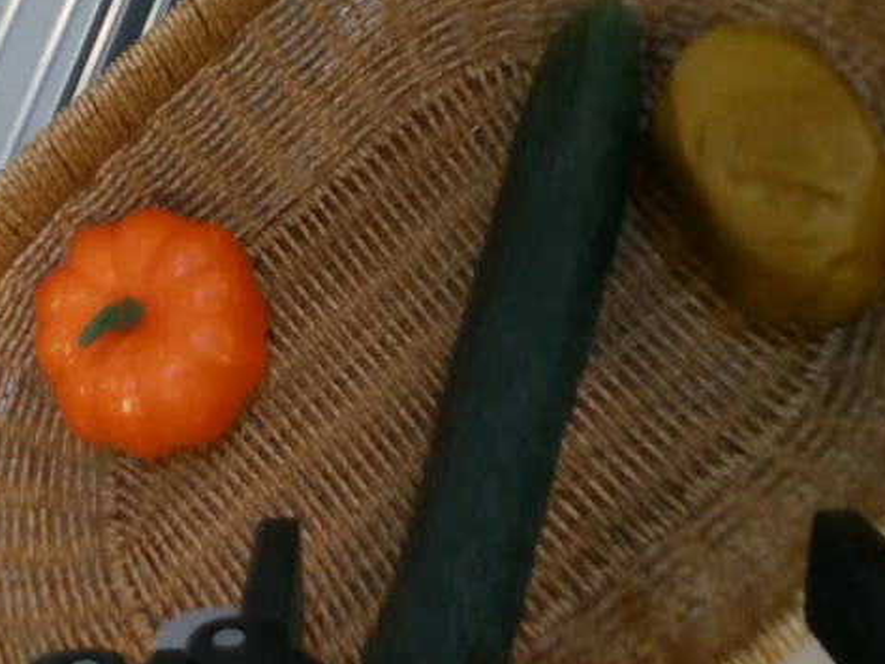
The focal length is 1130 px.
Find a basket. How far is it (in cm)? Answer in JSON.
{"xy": [322, 106], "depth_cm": 41.0}
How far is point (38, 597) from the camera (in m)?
0.385
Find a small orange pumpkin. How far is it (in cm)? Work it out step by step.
Position in the image: (155, 313)
Edges: (116, 222), (191, 447)
Span in pixels = sqrt((191 - 116)^2 + (447 - 222)^2) = 237 px
True span: about 7.9 cm
Distance from the camera = focal length * true span / span in pixels = 1130 * 7.9 / 237 = 37.7 cm
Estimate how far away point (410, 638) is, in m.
0.303
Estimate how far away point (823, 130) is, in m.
0.309
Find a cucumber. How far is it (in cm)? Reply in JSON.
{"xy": [455, 604], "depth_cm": 30.3}
